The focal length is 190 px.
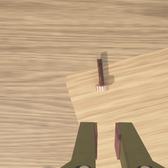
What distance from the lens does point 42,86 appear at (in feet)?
0.97

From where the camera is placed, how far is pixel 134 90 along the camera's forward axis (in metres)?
0.29

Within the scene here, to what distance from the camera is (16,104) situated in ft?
1.00

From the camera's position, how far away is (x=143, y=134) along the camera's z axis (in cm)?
30.5

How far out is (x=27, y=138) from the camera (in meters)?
0.32

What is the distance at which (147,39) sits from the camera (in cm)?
26.8

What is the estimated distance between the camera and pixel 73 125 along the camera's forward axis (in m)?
0.31

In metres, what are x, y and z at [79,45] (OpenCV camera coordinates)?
(-0.006, -0.054, 0.276)

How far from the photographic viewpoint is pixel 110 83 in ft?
0.94

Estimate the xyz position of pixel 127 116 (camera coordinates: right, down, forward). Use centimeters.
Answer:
(6.7, 5.0, 29.9)

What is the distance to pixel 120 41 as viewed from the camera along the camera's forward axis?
0.27 metres
